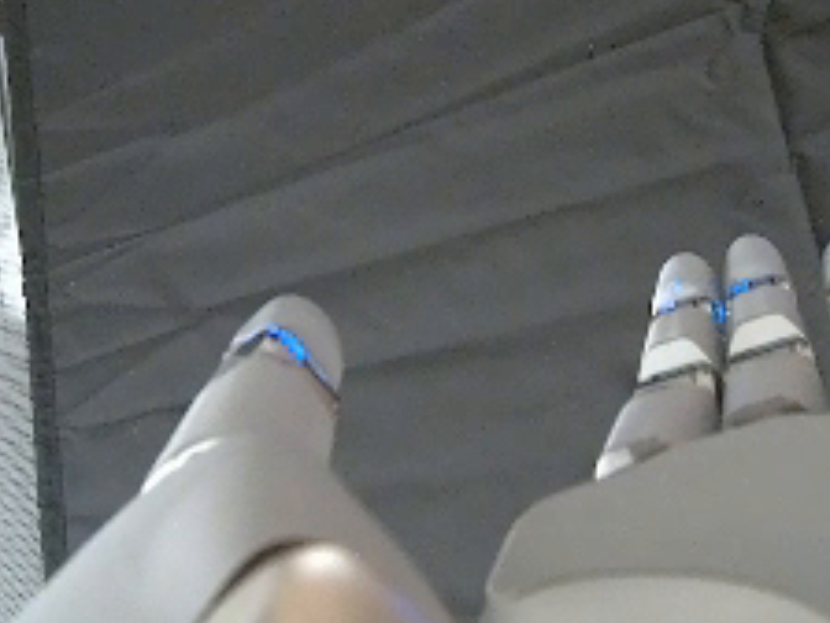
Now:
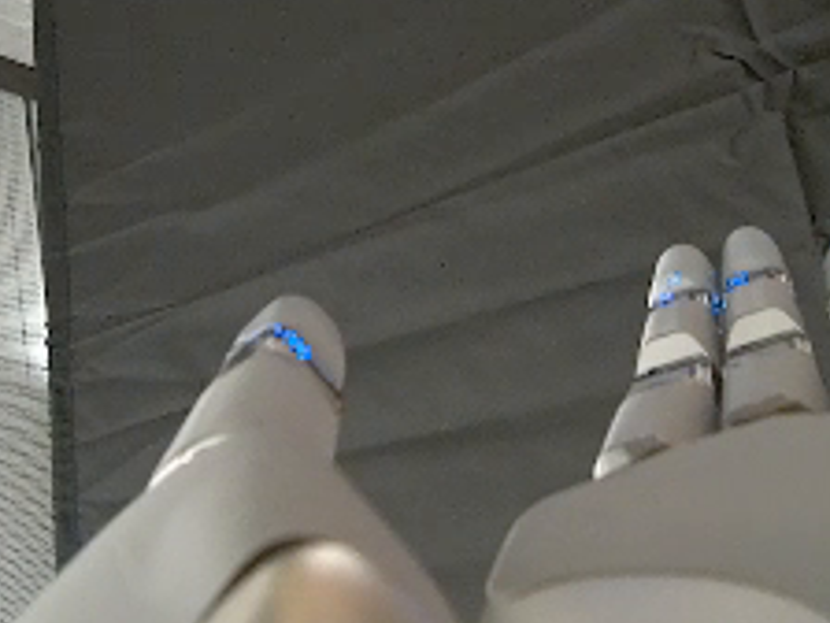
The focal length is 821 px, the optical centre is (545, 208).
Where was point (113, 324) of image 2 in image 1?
[90, 251]
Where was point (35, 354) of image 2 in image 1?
[9, 290]
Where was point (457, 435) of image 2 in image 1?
[436, 356]
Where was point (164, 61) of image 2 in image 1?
out of view
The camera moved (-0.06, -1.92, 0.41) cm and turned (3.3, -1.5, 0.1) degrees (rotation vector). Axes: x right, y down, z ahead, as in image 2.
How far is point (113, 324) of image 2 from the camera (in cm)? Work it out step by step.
In image 1: (90, 251)
Lens distortion: small, but non-square pixels can throw off triangulation
Depth ≈ 84.4 cm
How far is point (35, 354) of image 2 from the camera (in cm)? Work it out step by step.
In image 1: (9, 290)
Lens distortion: small, but non-square pixels can throw off triangulation
Depth ≈ 166.5 cm
